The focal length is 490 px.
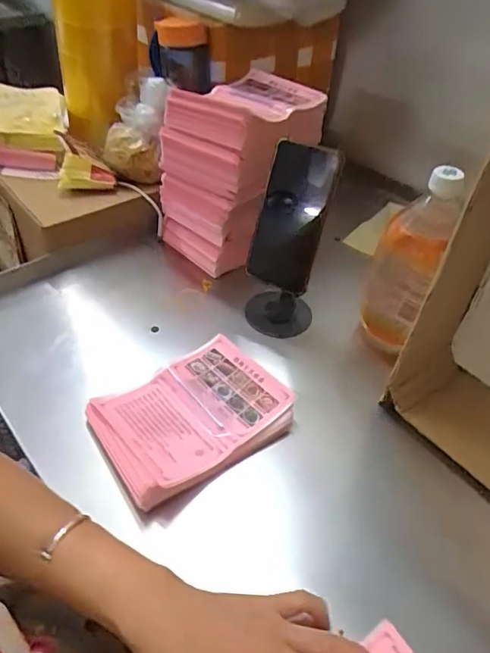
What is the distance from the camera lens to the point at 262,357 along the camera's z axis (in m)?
0.575

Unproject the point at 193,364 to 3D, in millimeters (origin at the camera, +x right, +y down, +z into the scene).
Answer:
(-55, 41, 529)

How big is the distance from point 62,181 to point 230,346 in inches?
13.87

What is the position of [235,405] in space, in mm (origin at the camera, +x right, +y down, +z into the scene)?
(-10, 80, 493)

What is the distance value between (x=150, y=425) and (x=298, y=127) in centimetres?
40.6

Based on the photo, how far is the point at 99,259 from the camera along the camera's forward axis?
2.215 feet

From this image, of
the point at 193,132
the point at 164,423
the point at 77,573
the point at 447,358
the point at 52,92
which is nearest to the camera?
the point at 77,573

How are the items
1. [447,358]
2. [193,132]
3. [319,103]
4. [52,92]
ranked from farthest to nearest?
1. [52,92]
2. [319,103]
3. [193,132]
4. [447,358]

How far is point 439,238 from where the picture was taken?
0.481m

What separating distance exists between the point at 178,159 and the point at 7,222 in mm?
290

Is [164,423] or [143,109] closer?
[164,423]

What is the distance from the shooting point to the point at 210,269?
26.29 inches

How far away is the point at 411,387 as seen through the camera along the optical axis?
506 millimetres

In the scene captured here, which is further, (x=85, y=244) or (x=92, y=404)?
(x=85, y=244)

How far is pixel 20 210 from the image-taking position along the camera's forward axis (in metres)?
0.643

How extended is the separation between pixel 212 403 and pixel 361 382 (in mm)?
172

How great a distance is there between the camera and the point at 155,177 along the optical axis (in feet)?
2.265

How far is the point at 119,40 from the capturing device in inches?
30.33

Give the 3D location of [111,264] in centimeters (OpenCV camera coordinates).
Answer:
(-18.6, -8.6, 67.7)

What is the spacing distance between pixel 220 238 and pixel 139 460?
31.8cm

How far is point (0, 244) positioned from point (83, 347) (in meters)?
0.309

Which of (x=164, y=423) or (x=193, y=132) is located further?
(x=193, y=132)

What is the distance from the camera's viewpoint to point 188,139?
0.576 metres
